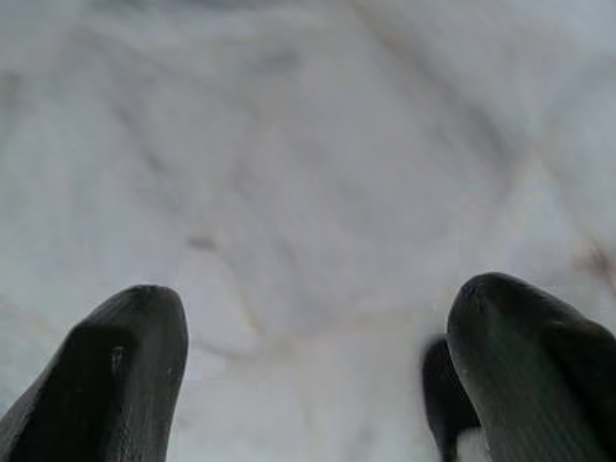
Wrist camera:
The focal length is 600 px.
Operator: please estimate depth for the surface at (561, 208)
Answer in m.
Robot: approx. 0.701 metres
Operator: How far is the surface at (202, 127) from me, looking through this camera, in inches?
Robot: approx. 32.5 inches
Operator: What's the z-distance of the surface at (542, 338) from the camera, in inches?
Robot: approx. 3.1 inches
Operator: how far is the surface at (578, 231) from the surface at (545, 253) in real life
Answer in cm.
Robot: approx. 4.6 centimetres
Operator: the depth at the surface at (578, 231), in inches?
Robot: approx. 27.2 inches
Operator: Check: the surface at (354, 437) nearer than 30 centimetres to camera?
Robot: no
